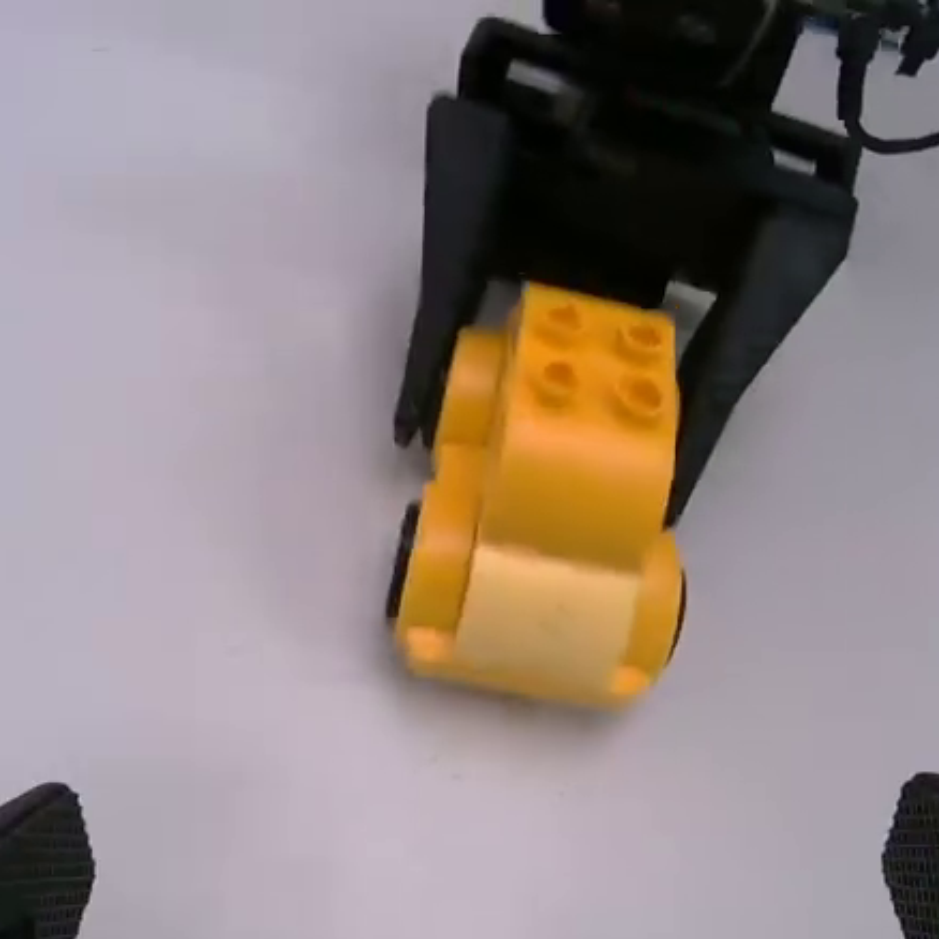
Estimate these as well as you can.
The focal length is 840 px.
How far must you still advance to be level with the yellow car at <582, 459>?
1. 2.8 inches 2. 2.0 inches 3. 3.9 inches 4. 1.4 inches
1

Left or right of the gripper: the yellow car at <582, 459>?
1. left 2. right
2

